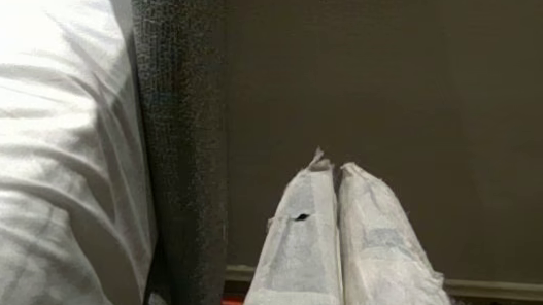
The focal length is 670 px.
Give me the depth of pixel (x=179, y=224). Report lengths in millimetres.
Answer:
613
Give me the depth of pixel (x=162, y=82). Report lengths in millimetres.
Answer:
521
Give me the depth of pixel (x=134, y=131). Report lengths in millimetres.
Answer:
527
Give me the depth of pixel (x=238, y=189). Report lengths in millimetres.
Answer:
930
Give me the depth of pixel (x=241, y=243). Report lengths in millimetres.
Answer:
975
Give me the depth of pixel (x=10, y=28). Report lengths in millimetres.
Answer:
465
